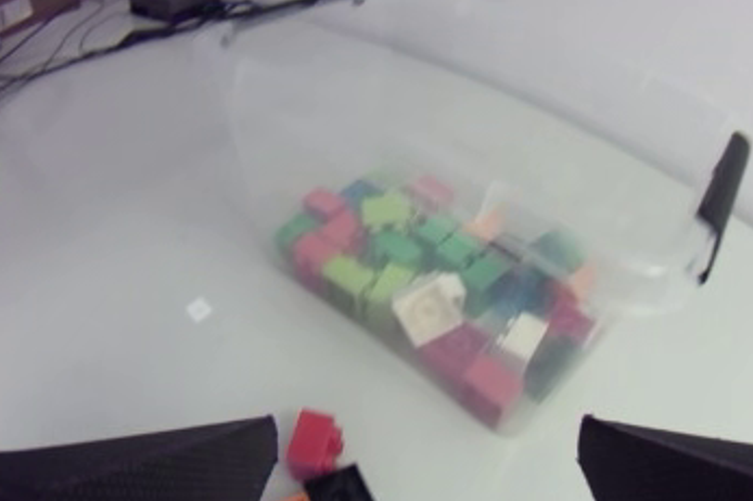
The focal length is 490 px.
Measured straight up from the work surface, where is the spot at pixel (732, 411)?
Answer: 0 millimetres.
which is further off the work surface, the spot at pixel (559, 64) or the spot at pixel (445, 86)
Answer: The spot at pixel (559, 64).
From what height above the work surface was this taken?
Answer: 273 millimetres.
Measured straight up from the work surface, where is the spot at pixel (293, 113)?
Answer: 168 millimetres.
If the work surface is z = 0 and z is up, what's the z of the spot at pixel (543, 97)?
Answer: 134 millimetres.
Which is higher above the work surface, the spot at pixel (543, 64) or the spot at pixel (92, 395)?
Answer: The spot at pixel (543, 64).
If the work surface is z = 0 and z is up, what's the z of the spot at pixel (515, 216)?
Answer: 175 millimetres.
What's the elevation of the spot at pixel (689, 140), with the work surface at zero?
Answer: 153 millimetres.
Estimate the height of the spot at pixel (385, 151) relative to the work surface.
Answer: 172 millimetres.
